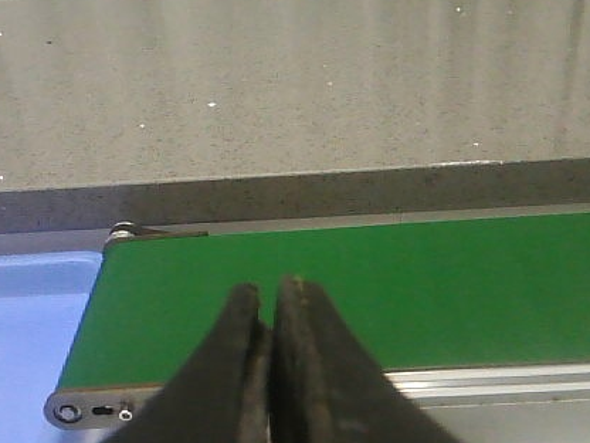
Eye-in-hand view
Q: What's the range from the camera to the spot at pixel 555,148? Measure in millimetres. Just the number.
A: 562
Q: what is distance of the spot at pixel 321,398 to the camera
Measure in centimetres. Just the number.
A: 7.8
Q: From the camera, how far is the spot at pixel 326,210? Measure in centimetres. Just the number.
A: 56.8
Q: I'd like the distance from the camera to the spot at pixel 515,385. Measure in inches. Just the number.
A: 16.0
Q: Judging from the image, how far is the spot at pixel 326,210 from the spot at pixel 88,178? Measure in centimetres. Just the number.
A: 19.5
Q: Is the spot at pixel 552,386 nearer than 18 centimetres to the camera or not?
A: No.
